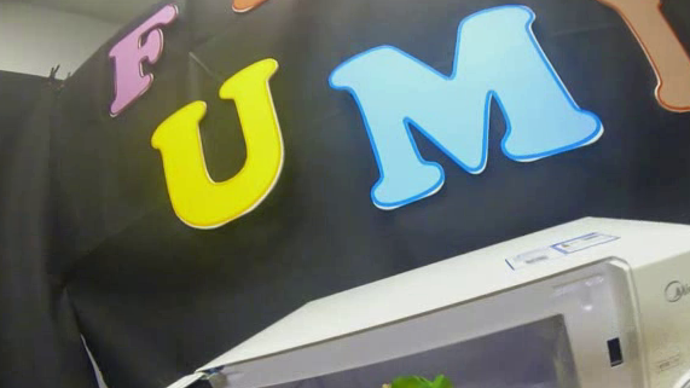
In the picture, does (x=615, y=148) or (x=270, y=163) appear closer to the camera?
(x=615, y=148)

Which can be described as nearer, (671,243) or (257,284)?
(671,243)

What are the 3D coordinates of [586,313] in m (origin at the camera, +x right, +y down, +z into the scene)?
(0.138, 0.072, 0.186)

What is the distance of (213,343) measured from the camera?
67.0 cm

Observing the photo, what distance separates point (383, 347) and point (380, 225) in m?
0.368

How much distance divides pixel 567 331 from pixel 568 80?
0.474 m

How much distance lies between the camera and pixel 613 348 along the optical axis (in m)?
0.180

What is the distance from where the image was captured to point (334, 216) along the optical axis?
610 millimetres

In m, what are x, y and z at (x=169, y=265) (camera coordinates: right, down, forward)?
(-0.349, 0.136, 0.720)

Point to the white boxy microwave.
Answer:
(481,357)

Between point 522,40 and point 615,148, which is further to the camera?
point 522,40

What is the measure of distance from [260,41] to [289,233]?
0.452 metres

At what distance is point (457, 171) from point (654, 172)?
0.294m

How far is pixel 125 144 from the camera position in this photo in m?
0.830

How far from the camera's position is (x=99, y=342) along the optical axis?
0.790 m

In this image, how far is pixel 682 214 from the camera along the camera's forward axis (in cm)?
42.5

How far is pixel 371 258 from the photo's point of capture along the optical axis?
0.582m

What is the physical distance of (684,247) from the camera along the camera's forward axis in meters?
0.159
